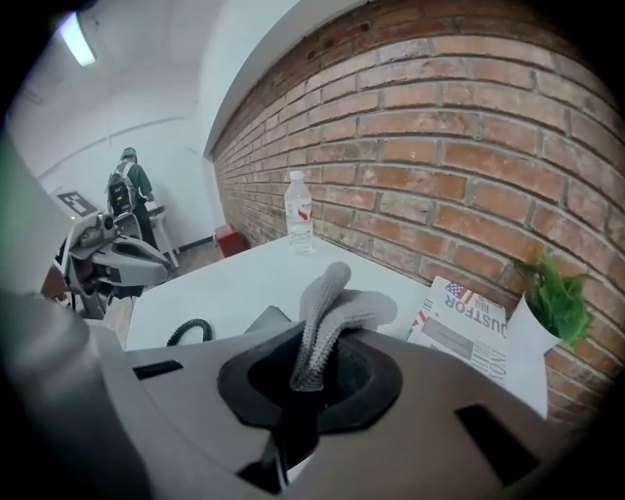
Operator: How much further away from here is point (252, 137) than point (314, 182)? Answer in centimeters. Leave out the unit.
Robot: 21.7
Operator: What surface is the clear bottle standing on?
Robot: A white tabletop
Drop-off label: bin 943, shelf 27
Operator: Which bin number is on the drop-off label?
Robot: Bin 943
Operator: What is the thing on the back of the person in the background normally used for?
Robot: It's a backpack, used for carrying belongings.
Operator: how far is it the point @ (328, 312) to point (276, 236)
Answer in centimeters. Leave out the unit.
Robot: 76.0
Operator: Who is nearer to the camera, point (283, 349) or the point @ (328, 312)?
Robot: point (283, 349)
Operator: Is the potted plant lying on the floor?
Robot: No, it's up by the brick wall.
